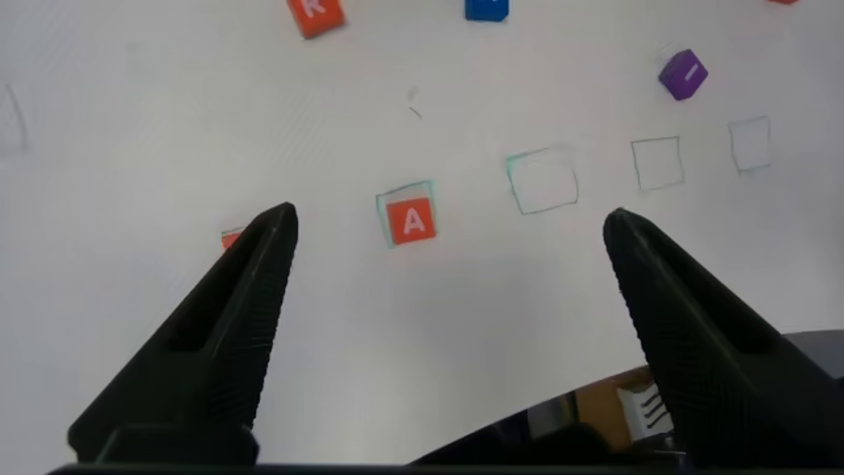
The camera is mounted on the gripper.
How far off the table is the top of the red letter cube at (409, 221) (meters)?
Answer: 0.015
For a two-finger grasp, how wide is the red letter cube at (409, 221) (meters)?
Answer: 0.031
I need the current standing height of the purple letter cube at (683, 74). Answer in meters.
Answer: 0.017
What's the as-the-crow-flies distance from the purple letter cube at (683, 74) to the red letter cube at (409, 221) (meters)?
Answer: 0.271
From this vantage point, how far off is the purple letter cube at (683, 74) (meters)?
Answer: 0.360
